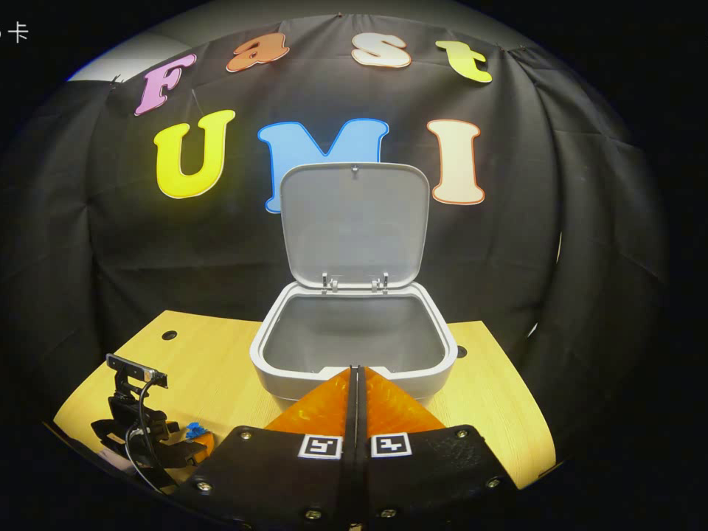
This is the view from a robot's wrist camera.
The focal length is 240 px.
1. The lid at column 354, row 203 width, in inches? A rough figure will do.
about 7 in
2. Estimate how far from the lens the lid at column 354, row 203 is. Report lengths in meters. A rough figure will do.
about 0.28 m
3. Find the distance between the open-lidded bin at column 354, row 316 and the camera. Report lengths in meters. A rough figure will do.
about 0.36 m
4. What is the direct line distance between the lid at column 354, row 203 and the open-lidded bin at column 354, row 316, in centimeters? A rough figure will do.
about 19 cm
